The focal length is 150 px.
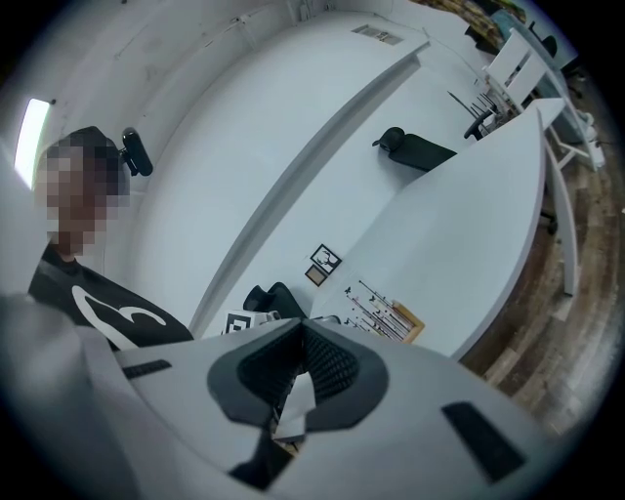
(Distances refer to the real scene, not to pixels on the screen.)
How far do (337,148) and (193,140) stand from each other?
4.372 feet

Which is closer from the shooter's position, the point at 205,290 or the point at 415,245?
the point at 415,245

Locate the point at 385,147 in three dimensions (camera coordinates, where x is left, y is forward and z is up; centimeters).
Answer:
(-52.8, 85.3, 71.5)

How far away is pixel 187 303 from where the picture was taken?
121.5 centimetres

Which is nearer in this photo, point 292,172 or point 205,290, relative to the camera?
point 292,172

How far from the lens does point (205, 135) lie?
966mm

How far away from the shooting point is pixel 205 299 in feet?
4.016

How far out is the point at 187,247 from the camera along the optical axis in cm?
112.9

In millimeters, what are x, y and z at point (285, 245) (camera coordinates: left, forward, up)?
(190, 1136, 31)

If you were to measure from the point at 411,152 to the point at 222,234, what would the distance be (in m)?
1.462

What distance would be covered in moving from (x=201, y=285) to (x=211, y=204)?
72.6 centimetres

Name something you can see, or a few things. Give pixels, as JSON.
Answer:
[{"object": "card", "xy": [376, 313]}]

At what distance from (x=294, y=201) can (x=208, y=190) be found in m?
0.728

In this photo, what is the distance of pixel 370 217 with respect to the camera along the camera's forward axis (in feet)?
3.323

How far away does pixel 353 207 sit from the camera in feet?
3.364

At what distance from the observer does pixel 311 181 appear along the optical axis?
104.7 cm

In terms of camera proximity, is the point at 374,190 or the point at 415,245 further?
the point at 374,190

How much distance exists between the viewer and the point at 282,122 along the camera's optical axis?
2.874ft
